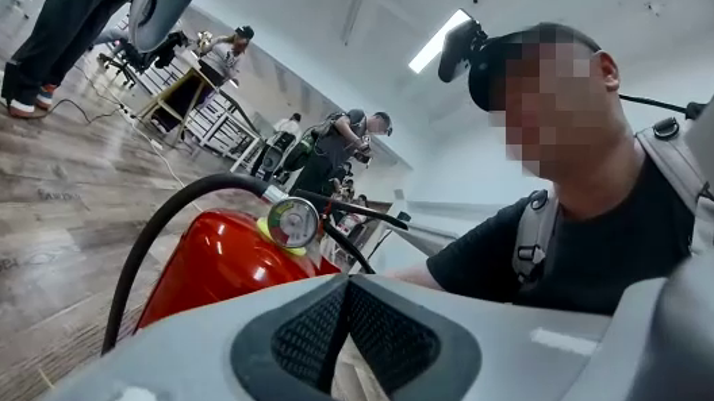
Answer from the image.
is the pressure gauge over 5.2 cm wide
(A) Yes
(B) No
B
